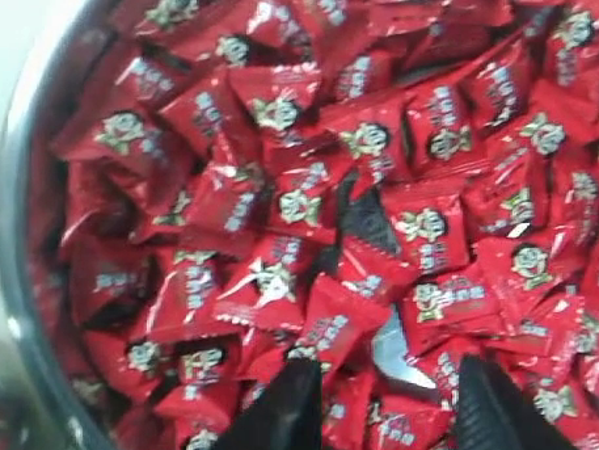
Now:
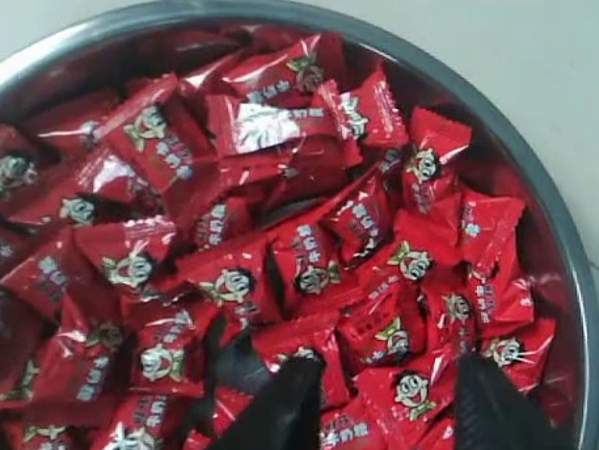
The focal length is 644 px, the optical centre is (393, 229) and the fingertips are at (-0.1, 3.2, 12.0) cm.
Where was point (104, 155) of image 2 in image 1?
out of view
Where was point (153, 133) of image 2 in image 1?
out of view
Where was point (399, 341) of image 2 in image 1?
[523, 212]
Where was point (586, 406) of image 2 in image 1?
out of view
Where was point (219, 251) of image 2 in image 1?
[359, 104]
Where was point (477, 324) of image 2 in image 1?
out of view
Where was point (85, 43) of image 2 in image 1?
out of view
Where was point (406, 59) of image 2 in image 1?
out of view
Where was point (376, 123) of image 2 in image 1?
out of view
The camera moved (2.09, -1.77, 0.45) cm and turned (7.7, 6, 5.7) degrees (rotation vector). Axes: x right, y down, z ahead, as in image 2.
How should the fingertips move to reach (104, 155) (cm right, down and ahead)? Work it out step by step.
In image 1: out of view, so can't triangulate
Depth by eye: about 21.0 cm
Right of the camera = (x - centre x) * depth / focal length = (104 - 393) * 21.0 / 644 = -9.4 cm
Down from the camera = (y - centre y) * depth / focal length = (155 - 229) * 21.0 / 644 = -2.4 cm
From the fingertips = (right, down, depth) - fingertips = (-9.4, -2.4, 21.0) - (-0.1, 3.2, 12.0) = (-9.3, -5.6, 9.0) cm
Is that point where the fingertips would close? no
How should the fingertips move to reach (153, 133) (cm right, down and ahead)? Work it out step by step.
In image 1: out of view, so can't triangulate
Depth by eye: about 20.2 cm
Right of the camera = (x - centre x) * depth / focal length = (153 - 393) * 20.2 / 644 = -7.5 cm
Down from the camera = (y - centre y) * depth / focal length = (133 - 229) * 20.2 / 644 = -3.0 cm
From the fingertips = (right, down, depth) - fingertips = (-7.5, -3.0, 20.2) - (-0.1, 3.2, 12.0) = (-7.4, -6.2, 8.2) cm
Is that point where the fingertips would close? no
